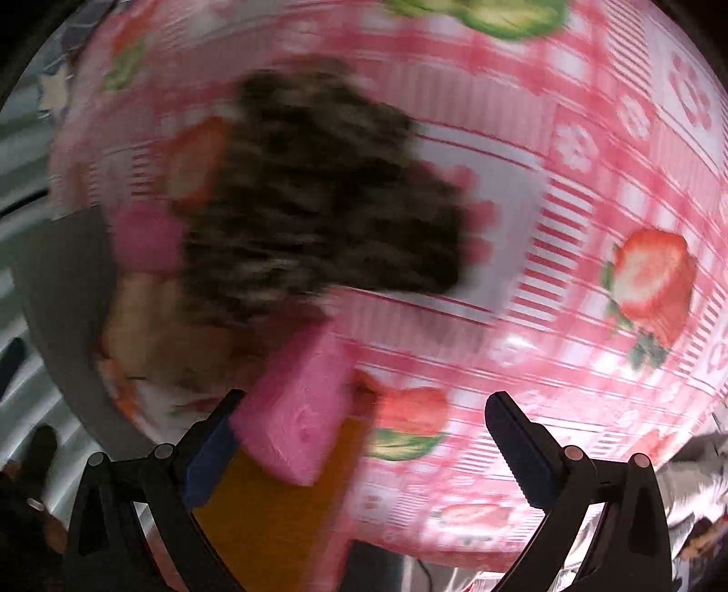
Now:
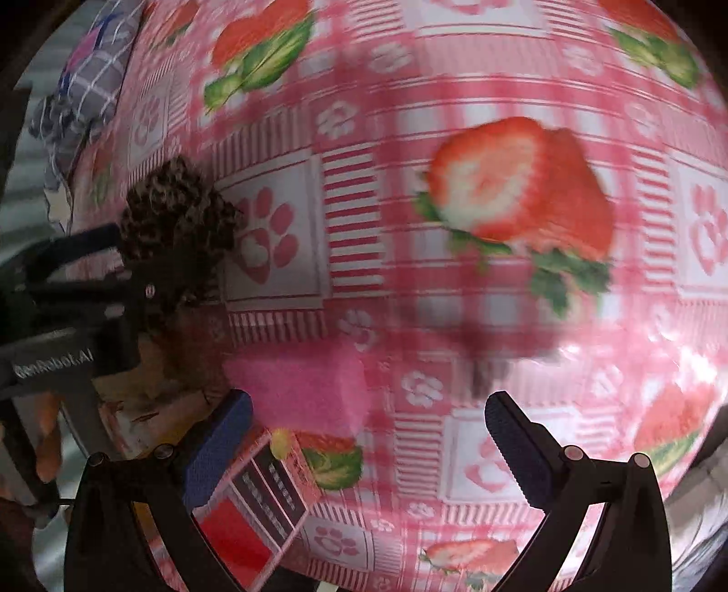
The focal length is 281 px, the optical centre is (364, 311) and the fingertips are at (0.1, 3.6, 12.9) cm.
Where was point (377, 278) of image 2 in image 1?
[548, 316]
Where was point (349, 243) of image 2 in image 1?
[541, 277]
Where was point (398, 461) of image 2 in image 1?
[473, 446]
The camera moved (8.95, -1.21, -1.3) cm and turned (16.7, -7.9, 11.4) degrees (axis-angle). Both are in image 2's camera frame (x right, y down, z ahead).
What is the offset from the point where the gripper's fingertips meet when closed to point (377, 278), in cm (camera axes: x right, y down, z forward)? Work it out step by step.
Same point in image 1: (548, 316)
Lens distortion: too large to triangulate
Depth by eye: about 11.2 cm
Right of the camera = (x - centre x) * depth / focal length = (377 - 364) * 11.2 / 281 = 0.5 cm
Down from the camera = (y - centre y) * depth / focal length = (278 - 311) * 11.2 / 281 = -1.3 cm
From the fingertips = (right, down, depth) - fingertips = (0.5, -1.3, 11.2) - (0.1, 3.6, 12.9) = (0.4, -4.9, -1.7) cm
Between the fingers? no
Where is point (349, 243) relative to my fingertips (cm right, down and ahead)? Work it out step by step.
Same point in image 1: (541, 277)
Lens distortion: too large to triangulate
Depth by eye: about 11.3 cm
Right of the camera = (x - centre x) * depth / focal length = (349 - 364) * 11.3 / 281 = -0.6 cm
Down from the camera = (y - centre y) * depth / focal length = (243 - 311) * 11.3 / 281 = -2.7 cm
From the fingertips = (right, down, depth) - fingertips = (-0.6, -2.7, 11.3) - (0.1, 3.6, 12.9) = (-0.7, -6.3, -1.6) cm
Between the fingers? no
